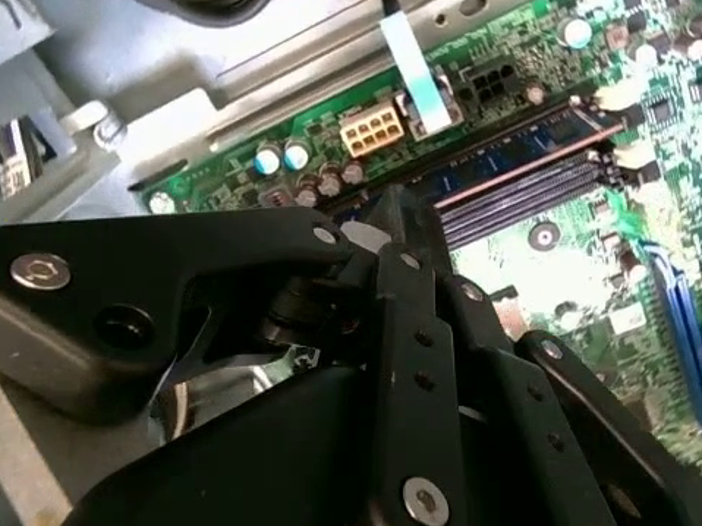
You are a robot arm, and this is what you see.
Which is closest to the camera between the spot at (12, 408) and the spot at (534, 213)?
spot at (12, 408)
Not the pixel distance, the real one: how far is the spot at (430, 211) from the spot at (324, 167) in meters? Just the number.
0.057
I'd like to know the distance between the spot at (586, 400) and the spot at (12, 408). (in meters) Just the number.
0.088
What is the distance between the spot at (305, 112) and the spot at (642, 153), measured point to point in meters? Just the number.
0.110
